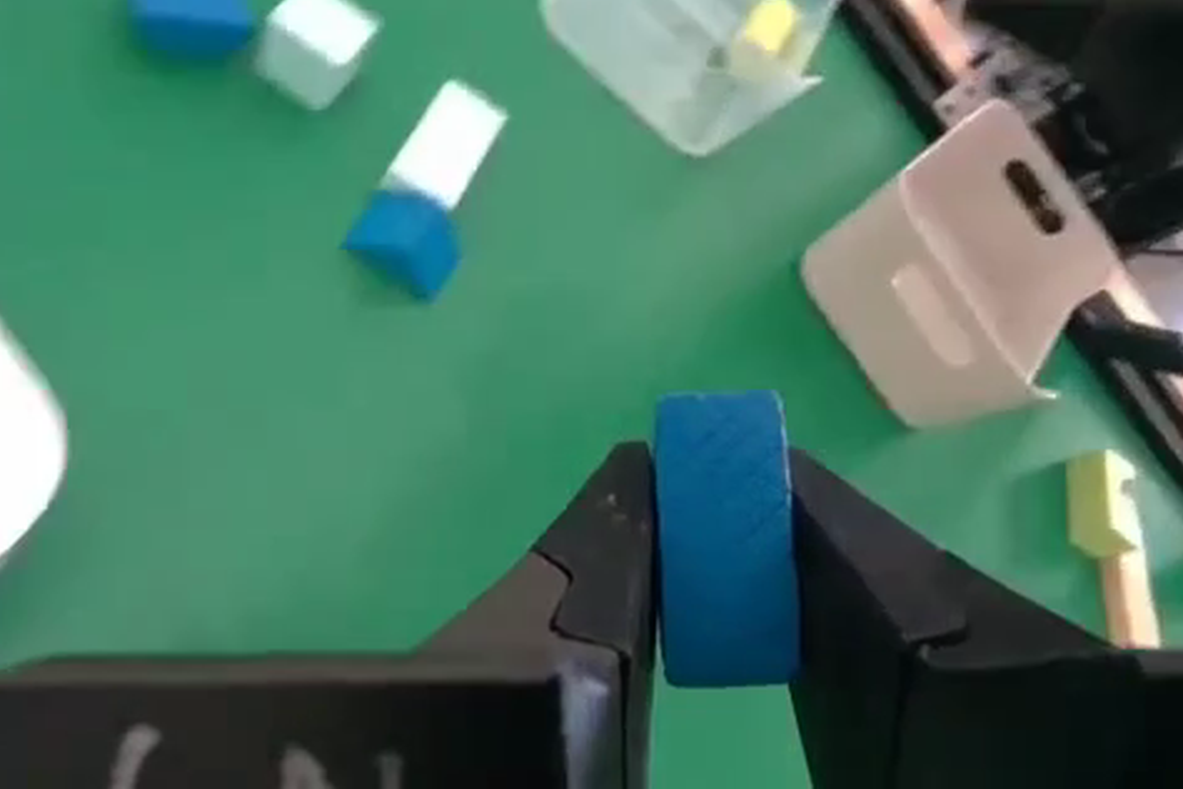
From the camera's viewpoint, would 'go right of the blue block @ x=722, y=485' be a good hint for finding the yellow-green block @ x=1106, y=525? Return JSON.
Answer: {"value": "yes"}
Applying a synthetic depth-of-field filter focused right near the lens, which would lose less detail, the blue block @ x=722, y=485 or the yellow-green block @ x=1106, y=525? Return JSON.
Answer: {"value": "the blue block"}
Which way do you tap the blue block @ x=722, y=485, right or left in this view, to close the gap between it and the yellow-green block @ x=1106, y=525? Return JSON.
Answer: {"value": "right"}
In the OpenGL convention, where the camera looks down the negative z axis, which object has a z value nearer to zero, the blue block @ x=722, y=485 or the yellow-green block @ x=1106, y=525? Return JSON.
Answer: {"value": "the blue block"}
